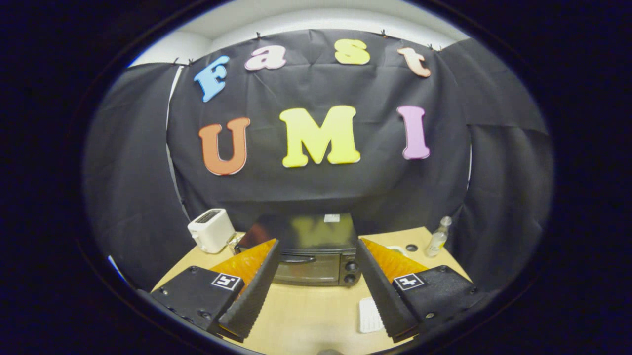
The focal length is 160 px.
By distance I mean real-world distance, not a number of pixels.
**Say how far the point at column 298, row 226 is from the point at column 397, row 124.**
roughly 67.7 cm

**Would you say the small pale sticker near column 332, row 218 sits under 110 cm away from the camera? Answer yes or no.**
yes

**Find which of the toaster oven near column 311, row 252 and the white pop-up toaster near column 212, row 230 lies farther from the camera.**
the white pop-up toaster

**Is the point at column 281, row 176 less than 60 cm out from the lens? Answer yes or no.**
no

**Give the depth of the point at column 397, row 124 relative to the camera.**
roughly 66.2 cm

